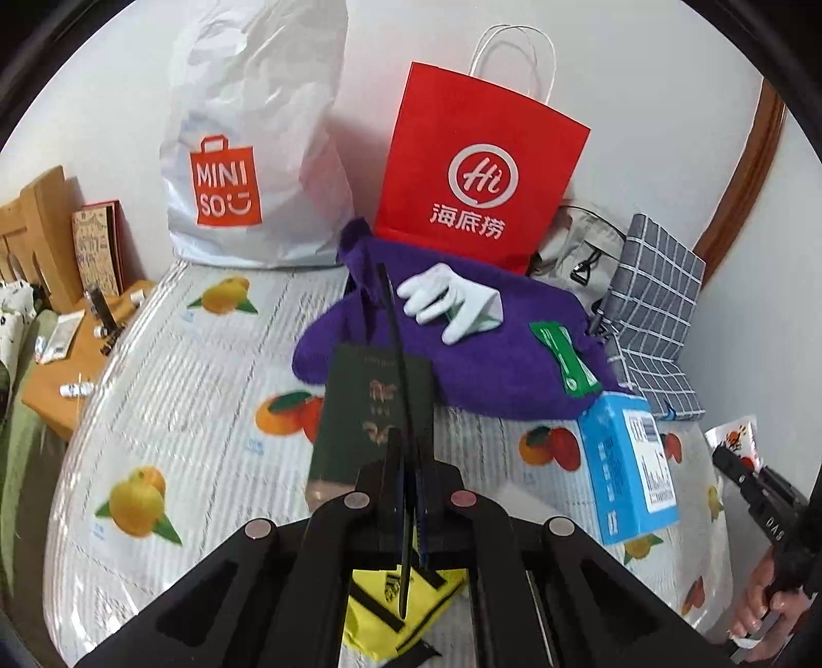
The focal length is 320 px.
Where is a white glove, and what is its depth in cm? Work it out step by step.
Pixel: (447, 303)
Endpoints: (413, 317), (489, 286)
Span in the image = √((489 - 413)² + (317 - 286)²) = 82 px
Physical span ≈ 9.0 cm
Depth = focal length · physical span / span in the image = 320 · 9.0 / 82 = 35.1 cm
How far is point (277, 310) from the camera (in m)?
0.322
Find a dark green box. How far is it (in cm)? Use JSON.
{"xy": [370, 406], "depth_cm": 20.8}
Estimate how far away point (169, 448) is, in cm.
20.2
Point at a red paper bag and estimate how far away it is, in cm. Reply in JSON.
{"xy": [478, 180], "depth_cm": 32.7}
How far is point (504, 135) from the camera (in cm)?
28.0
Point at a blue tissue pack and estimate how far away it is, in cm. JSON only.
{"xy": [627, 463], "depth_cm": 23.3}
